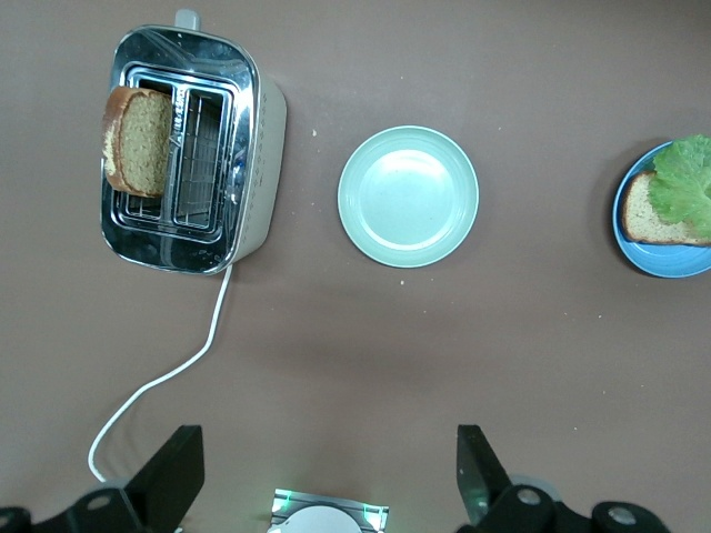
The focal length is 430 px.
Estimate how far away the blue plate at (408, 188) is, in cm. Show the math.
True span: about 19.7 cm
Edges: (408, 126), (408, 267)
Span in the image = 267 - 126 = 141 px
Depth = focal length * true span / span in the image = 430 * 19.7 / 141 = 60.1 cm
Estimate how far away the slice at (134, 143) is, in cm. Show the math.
True span: about 9.9 cm
Edges: (130, 192), (140, 88)
Span in the image = sqrt((140 - 130)^2 + (192 - 88)^2) = 104 px
Depth = focal length * true span / span in the image = 430 * 9.9 / 104 = 40.9 cm
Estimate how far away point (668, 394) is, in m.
0.685
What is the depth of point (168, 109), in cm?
44.9
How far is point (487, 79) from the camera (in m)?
0.595
